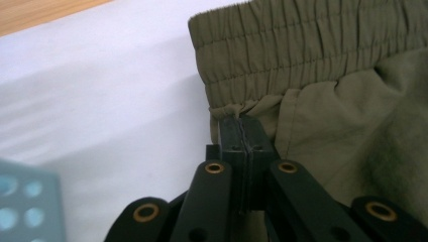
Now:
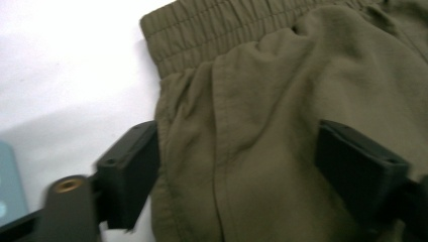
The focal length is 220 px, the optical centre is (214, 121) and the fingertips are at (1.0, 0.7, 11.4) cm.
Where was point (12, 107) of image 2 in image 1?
[62, 137]
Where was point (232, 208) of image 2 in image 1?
out of view
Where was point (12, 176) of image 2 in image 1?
[56, 209]
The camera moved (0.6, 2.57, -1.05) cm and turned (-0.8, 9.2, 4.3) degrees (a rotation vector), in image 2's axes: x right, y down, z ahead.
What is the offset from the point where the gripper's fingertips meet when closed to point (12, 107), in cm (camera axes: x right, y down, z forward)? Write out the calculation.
Match in image 1: (62, 137)
Lens distortion: small
Corrected for the turn = (62, 137) rotated by (0.8, -9.2, -4.3) degrees = (5, 150)
Disparity in y = 150 − 107 = 43 px
Pixels from centre = 150 − 121 = 29 px
Depth = (focal length × move down − pixels from centre × move ahead) / disparity = (220 × 2.57 − 29 × (-1.05)) / 43 = (565.4 − (-30.45)) / 43 = 595.85 / 43 = 13.9 cm
Right of the camera = (x − centre x) × depth / focal length = (12 − 214) × 13.9 / 220 = -12.8 cm
Down from the camera = (y − centre y) × depth / focal length = (107 − 121) × 13.9 / 220 = -0.9 cm
From the fingertips = (right, down, depth) − fingertips = (-12.8, -0.9, 13.9) − (1.0, 0.7, 11.4) = (-13.8, -1.6, 2.5) cm
Between the fingers? no
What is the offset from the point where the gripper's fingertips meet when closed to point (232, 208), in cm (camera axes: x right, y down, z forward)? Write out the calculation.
Match in image 1: out of view, so can't triangulate
Estimated depth ≈ 10.3 cm
Right of the camera = (x − centre x) × depth / focal length = (232 − 214) × 10.3 / 220 = 0.8 cm
Down from the camera = (y − centre y) × depth / focal length = (208 − 121) × 10.3 / 220 = 4.1 cm
From the fingertips = (right, down, depth) − fingertips = (0.8, 4.1, 10.3) − (1.0, 0.7, 11.4) = (-0.2, 3.4, -1.1) cm
Between the fingers? no
